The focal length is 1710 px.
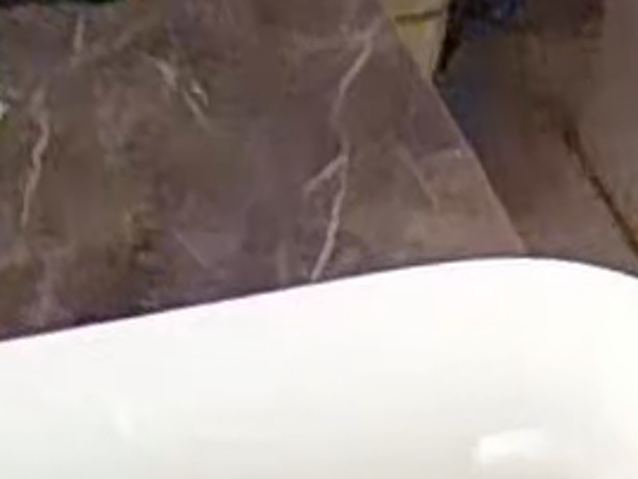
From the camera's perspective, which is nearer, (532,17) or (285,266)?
(285,266)

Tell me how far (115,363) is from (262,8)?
244 millimetres

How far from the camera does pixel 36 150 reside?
1.796ft

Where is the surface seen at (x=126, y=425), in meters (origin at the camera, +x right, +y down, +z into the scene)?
(-0.042, 0.041, 0.373)

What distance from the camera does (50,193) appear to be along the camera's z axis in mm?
533

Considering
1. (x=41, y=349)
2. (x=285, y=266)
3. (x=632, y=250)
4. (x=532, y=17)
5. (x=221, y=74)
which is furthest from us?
(x=632, y=250)

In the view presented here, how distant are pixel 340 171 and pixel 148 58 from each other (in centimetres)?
8.4

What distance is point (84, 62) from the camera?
58.1 centimetres

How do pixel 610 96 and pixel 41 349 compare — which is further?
pixel 610 96

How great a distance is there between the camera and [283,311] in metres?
0.391

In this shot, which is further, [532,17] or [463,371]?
[532,17]

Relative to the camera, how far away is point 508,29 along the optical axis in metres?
1.251

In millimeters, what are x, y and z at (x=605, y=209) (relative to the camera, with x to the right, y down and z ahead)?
(237, -25, 1424)

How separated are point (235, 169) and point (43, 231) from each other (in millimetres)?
66

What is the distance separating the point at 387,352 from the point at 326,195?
0.508 feet

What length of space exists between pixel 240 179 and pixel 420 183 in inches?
2.31

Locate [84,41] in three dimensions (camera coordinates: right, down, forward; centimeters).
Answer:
(-8.2, -6.9, 59.0)

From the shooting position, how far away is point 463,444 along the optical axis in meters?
0.386

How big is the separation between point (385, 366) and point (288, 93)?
201mm

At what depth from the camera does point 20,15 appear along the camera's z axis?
1.908ft

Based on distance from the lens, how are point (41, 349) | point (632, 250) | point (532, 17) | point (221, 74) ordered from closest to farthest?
1. point (41, 349)
2. point (221, 74)
3. point (532, 17)
4. point (632, 250)

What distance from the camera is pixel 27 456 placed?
365mm

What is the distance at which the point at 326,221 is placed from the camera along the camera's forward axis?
536 millimetres
